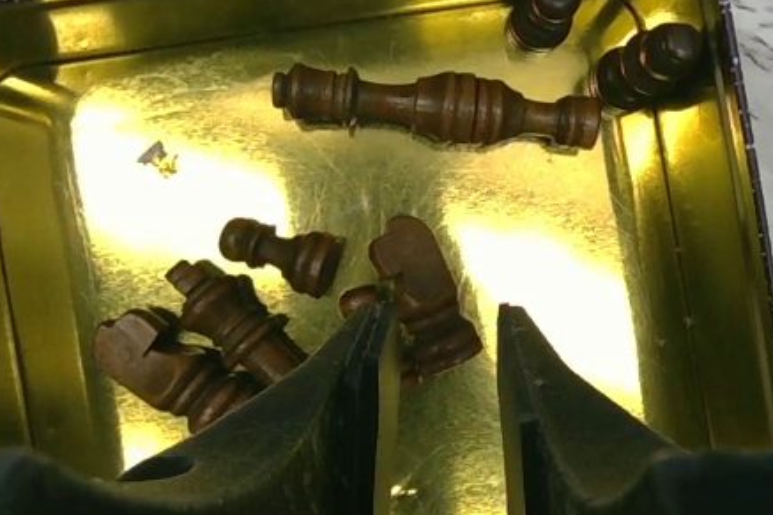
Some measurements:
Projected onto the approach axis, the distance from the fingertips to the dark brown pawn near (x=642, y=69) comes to 5.7 centimeters.
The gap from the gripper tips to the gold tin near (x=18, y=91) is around 12.0 centimeters.
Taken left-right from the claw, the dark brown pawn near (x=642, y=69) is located 4.4 centimeters right.
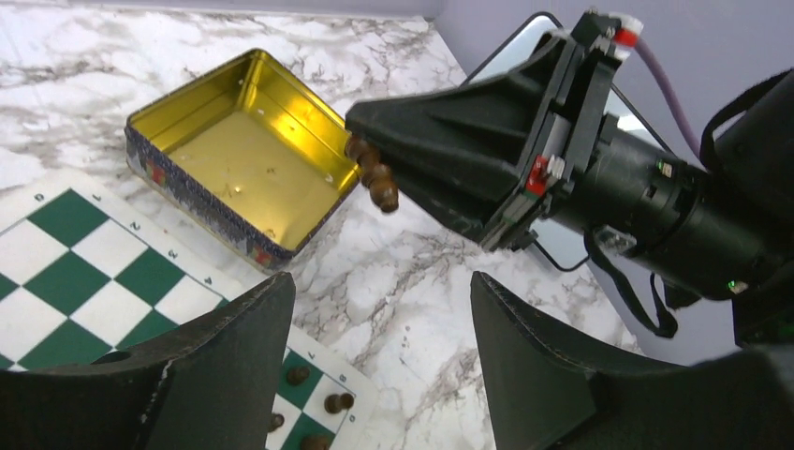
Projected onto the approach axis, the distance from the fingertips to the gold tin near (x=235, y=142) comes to 25.4 centimeters.
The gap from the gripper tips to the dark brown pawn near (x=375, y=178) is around 4.9 centimeters.
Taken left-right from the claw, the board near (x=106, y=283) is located 21.8 centimeters left.
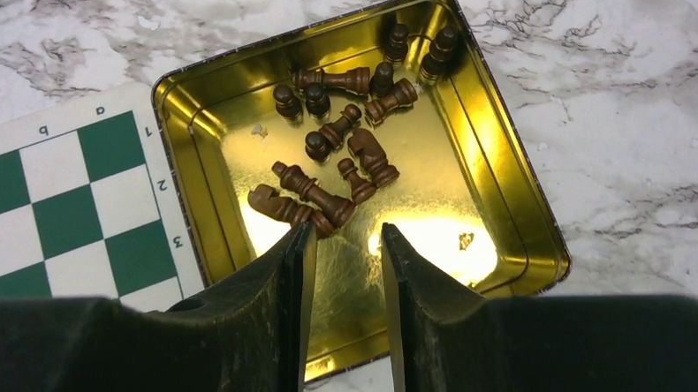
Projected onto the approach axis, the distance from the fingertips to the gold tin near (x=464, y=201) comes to 6.3 centimeters.
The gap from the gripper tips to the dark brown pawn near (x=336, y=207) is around 7.3 centimeters.
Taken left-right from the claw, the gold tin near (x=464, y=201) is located 7.0 centimeters right.
